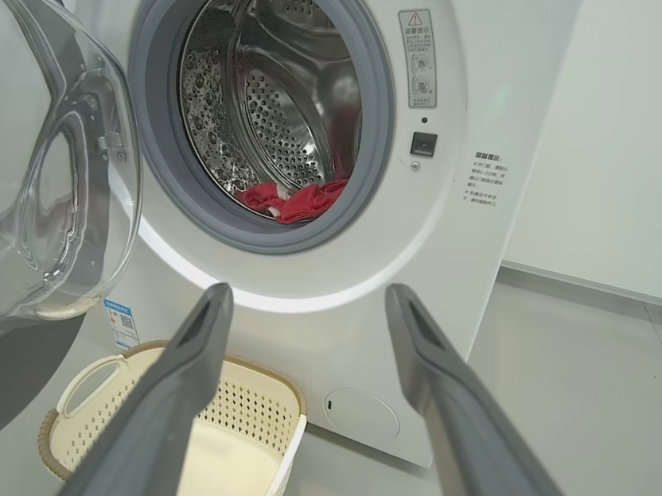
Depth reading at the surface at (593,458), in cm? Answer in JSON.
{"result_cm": 60.4}
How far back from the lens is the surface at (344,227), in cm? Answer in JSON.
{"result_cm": 42.6}
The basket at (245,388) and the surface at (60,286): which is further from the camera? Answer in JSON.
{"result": "basket at (245,388)"}
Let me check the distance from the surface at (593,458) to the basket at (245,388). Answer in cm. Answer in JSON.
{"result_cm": 53.1}
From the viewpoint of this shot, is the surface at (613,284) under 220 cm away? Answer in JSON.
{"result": true}
